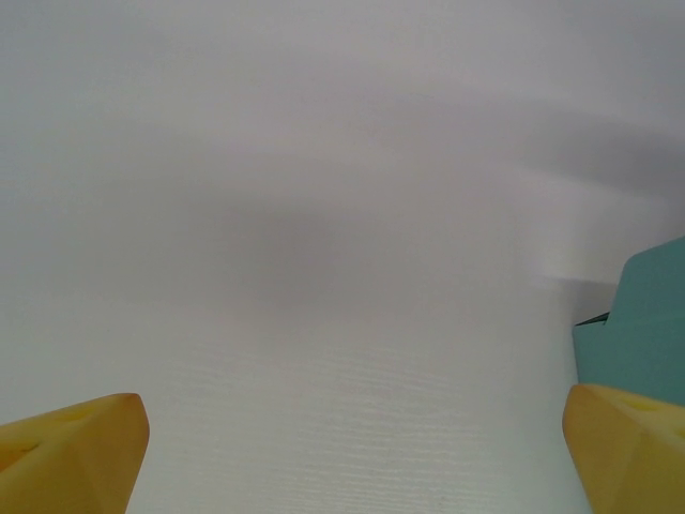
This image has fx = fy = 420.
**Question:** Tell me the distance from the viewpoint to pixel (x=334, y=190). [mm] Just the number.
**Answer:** 287

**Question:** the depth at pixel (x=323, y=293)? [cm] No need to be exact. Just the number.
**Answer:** 26

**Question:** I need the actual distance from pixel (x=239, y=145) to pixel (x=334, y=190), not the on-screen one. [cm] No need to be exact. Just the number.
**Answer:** 7

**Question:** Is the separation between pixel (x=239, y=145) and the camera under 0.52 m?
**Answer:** yes

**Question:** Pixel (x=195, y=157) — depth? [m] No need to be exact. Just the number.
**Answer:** 0.28

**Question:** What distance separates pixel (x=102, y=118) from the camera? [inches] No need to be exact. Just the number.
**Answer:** 11

